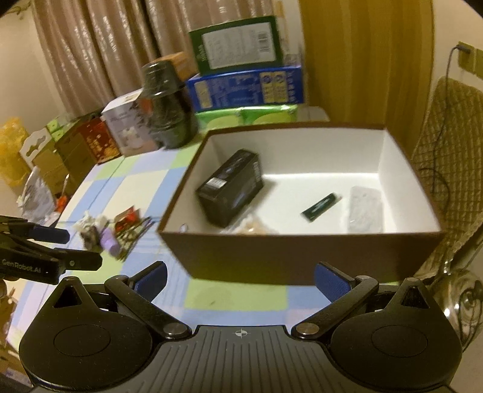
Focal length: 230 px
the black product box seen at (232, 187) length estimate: 13.3 centimetres
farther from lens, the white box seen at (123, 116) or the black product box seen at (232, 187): the white box
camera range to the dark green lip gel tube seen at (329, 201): 36.6 centimetres
